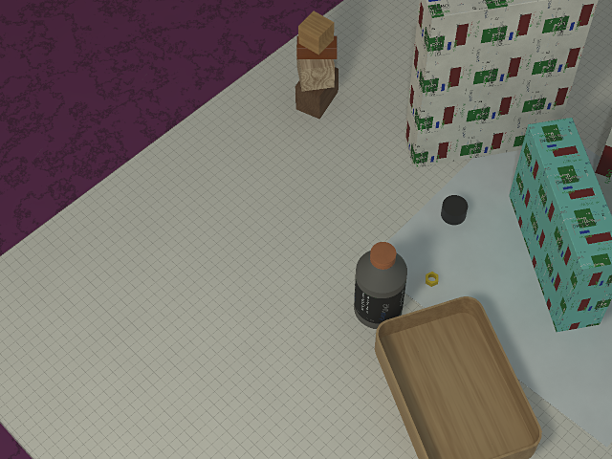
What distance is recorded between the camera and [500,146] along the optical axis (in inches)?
57.79

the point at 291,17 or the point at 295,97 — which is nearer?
the point at 295,97

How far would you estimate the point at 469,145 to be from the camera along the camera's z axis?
4.761 feet

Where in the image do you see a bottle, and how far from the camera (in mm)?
[380,285], 1257 mm

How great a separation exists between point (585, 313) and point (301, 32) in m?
0.51

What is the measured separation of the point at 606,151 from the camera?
1337 mm

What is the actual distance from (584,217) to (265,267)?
41.1 centimetres

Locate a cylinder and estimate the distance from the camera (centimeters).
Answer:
(454, 209), 140.8 centimeters

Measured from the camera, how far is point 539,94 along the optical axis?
1384 mm

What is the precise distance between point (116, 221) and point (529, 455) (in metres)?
0.61

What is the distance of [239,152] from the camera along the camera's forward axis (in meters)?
1.49

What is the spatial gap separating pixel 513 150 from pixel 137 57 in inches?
46.58

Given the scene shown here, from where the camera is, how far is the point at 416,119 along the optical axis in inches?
54.96

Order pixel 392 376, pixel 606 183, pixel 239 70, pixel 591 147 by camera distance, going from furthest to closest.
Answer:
1. pixel 239 70
2. pixel 591 147
3. pixel 606 183
4. pixel 392 376

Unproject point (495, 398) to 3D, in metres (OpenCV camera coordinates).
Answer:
(0.229, 0.203, 1.286)

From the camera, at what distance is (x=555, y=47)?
1.31 m

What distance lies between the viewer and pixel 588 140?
4.902ft

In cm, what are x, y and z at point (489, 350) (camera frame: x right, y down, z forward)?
(22.6, 14.9, 132.0)
